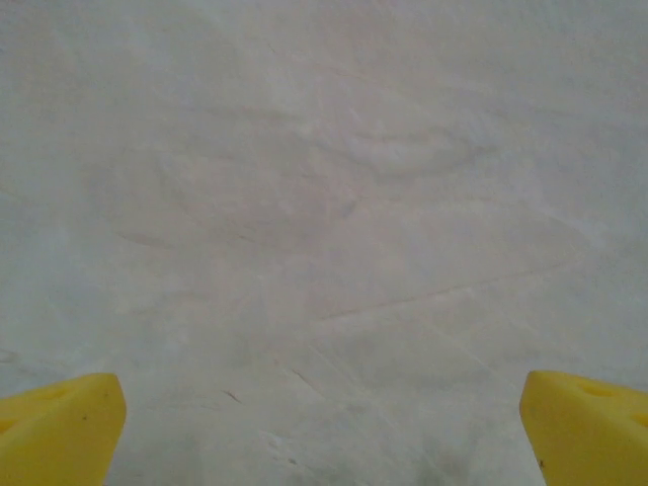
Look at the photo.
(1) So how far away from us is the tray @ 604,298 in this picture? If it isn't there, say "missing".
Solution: missing
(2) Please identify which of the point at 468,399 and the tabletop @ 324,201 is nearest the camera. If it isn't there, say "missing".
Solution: The point at 468,399
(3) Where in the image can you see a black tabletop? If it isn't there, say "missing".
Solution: missing
